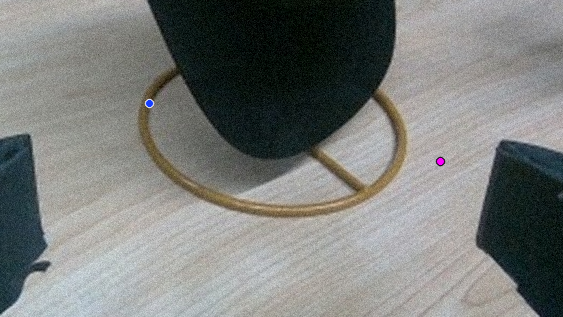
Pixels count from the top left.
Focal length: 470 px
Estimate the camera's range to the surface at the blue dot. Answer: Along the camera's viewing axis, the surface at the blue dot is 27.9 cm out.
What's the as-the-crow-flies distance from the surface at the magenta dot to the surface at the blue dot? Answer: The distance separating the surface at the magenta dot and the surface at the blue dot is roughly 17.2 cm.
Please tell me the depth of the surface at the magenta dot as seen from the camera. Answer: Looking through the camera, the surface at the magenta dot is about 27.9 cm away.
